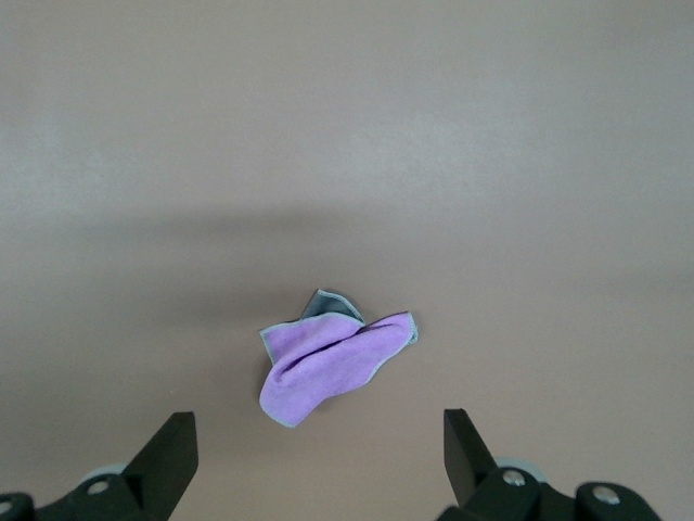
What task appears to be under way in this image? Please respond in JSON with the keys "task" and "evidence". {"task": "Possibly picking up or otherwise handling a cloth, although the exact goal cannot be determined from a single image", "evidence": "The open gripper fingers are on either side of the lower part of the view, and a crumpled purple cloth is the only loose item on the surface"}
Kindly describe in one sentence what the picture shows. The picture shows a crumpled purple cloth with light blue edging lying on a smooth, plain surface, with two black gripper fingers visible at the lower left and lower right.
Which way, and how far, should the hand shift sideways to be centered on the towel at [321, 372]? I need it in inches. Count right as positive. -0.8
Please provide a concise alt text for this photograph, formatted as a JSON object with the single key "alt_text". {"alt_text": "A crumpled purple cloth with light blue edging on a plain beige-grey surface, with two dark gripper fingers at the bottom of the view."}
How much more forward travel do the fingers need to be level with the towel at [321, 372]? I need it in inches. 12.4
